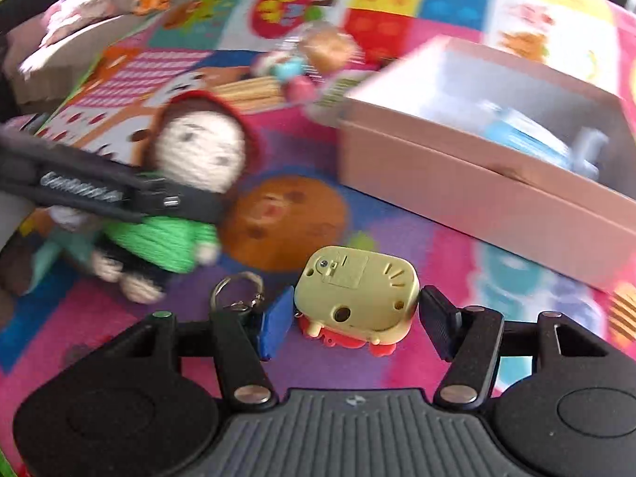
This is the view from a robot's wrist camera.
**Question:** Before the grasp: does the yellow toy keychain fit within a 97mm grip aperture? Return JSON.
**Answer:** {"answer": true}

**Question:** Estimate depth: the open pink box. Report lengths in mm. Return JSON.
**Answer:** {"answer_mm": 192}

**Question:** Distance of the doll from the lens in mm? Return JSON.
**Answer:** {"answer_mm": 175}

